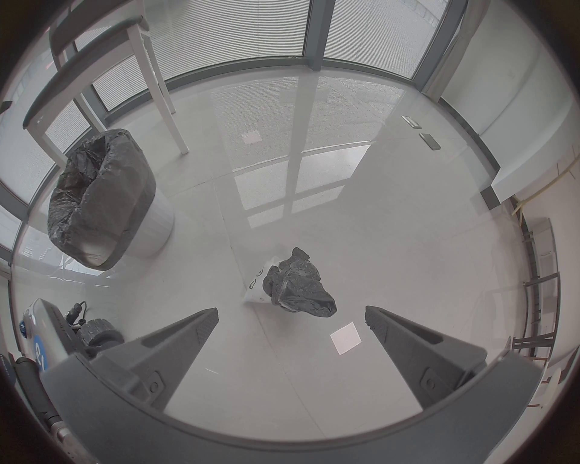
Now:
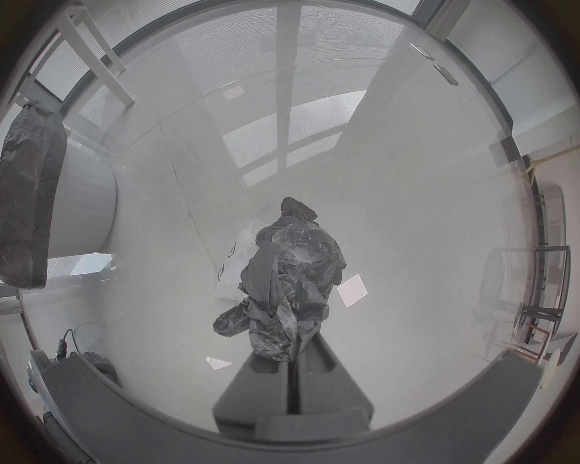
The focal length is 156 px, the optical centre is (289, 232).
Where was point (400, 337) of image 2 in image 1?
[367, 347]
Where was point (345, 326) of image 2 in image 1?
[323, 331]
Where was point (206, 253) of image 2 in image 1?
[239, 273]
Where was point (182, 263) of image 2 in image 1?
[221, 277]
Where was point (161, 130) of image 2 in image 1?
[212, 185]
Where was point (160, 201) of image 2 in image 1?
[211, 234]
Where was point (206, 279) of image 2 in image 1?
[236, 289]
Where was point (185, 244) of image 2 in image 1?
[225, 265]
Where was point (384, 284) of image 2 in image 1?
[352, 305]
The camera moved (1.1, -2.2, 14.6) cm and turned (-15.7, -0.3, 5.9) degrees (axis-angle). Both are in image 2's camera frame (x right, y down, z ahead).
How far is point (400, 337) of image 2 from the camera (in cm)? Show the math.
Match in image 1: (367, 347)
Lens distortion: too large to triangulate
Depth ≈ 20.5 cm
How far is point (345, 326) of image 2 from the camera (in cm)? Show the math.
Match in image 1: (323, 331)
Lens distortion: too large to triangulate
Depth ≈ 20.3 cm
